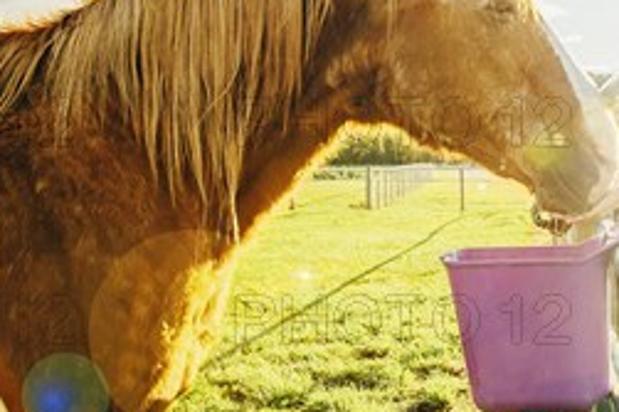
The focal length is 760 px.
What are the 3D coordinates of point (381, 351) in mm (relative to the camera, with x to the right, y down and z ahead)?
(740, 1461, 7663)

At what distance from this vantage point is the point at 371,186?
2613cm

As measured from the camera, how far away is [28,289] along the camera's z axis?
2.70 meters

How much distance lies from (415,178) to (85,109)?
106 feet

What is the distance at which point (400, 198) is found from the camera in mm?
30626

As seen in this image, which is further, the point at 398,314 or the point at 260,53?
the point at 398,314

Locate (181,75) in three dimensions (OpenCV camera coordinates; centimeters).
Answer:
(-44, -47, 287)

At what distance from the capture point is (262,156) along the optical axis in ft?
9.87

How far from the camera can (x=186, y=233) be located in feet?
9.28

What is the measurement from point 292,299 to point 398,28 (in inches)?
318

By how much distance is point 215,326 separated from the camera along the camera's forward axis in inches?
124

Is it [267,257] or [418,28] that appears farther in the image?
[267,257]

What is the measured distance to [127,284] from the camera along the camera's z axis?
272cm

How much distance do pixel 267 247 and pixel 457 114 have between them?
1413 cm

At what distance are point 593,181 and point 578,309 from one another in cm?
62

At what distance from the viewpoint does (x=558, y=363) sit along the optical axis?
2.01m

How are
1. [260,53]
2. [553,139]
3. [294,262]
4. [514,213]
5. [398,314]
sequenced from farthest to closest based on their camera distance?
[514,213], [294,262], [398,314], [260,53], [553,139]

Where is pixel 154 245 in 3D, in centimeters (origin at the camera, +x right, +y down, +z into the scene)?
(-51, 13, 278)

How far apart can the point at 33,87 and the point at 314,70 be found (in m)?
0.99

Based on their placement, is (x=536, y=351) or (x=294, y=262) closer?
(x=536, y=351)

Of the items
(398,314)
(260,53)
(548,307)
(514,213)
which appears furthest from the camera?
(514,213)

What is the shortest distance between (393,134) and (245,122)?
62cm

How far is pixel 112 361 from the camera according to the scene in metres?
2.71
